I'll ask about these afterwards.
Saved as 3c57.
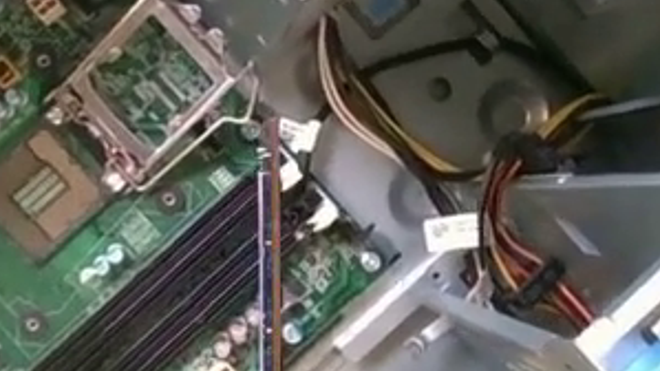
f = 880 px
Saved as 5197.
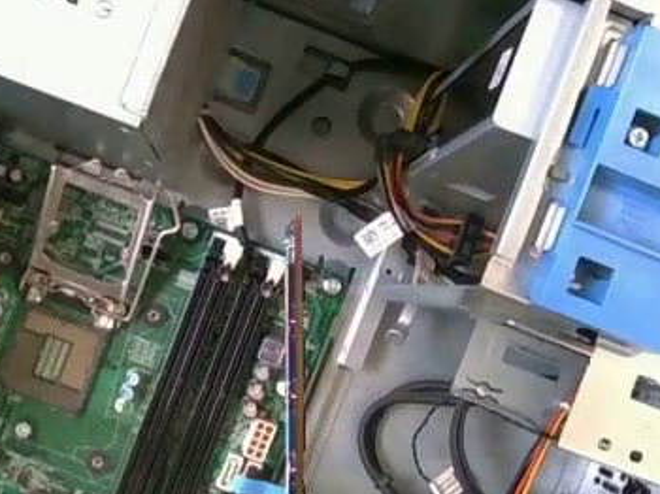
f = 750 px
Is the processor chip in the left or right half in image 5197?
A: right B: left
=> B: left
